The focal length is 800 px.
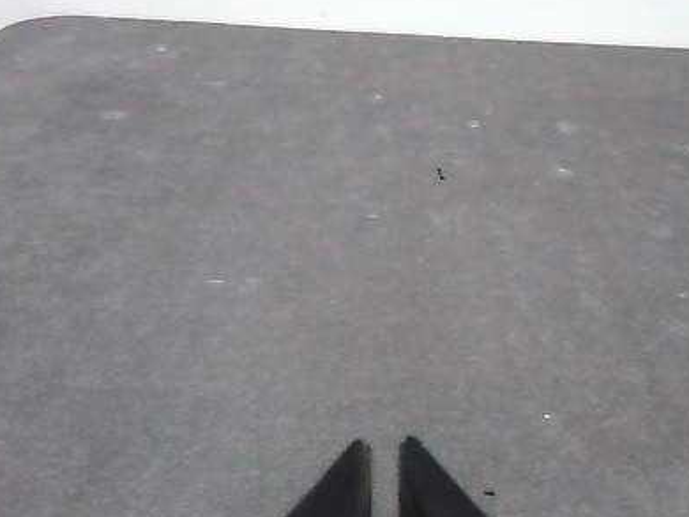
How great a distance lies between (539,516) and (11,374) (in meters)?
0.20

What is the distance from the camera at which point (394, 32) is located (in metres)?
0.72

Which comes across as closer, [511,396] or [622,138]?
[511,396]

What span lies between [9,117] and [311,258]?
0.26m

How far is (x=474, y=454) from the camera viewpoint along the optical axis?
0.29 metres

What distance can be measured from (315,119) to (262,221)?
0.480 feet

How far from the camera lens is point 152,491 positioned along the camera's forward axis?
0.27m

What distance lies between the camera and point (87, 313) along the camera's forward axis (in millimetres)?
354

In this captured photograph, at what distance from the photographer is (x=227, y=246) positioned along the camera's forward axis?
0.41 meters

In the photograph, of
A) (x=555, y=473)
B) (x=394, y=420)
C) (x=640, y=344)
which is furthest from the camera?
(x=640, y=344)

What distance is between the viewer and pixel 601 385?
12.61 inches

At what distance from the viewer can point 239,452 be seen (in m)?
0.29

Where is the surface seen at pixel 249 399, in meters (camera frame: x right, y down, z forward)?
(-0.036, 0.054, 0.309)

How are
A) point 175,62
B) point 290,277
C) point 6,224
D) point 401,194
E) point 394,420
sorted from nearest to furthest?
1. point 394,420
2. point 290,277
3. point 6,224
4. point 401,194
5. point 175,62

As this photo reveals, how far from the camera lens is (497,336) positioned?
0.35m

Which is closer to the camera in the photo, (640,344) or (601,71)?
(640,344)

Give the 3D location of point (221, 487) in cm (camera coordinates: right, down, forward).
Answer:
(-4.1, 7.7, 27.2)

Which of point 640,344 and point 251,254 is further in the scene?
point 251,254

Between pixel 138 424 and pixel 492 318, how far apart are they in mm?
157

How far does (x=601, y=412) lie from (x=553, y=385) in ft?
0.07

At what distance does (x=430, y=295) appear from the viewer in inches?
14.63

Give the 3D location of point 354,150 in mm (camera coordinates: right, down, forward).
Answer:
(6, -68, 507)

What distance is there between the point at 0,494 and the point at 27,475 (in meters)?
0.01
